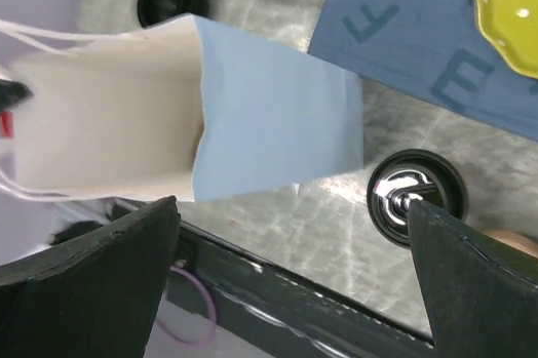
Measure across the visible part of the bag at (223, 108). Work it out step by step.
True span ≈ 32.8 cm
Opposite edges: (17, 107), (361, 109)
Apparent span = √((361 - 17)² + (109 - 107)²) = 344 px
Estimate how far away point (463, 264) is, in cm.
9.7
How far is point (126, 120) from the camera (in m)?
0.423
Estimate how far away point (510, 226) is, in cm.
40.1
